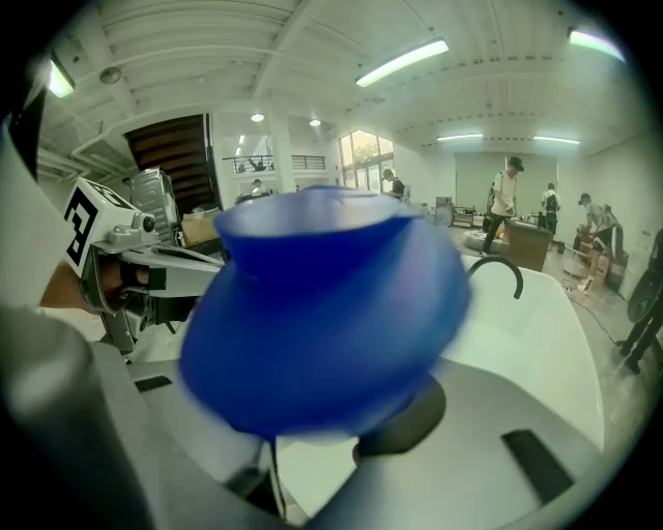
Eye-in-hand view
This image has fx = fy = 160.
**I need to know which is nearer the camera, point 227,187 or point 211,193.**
point 227,187

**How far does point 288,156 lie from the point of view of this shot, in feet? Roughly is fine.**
7 ft

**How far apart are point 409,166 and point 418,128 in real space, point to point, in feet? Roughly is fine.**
7 ft

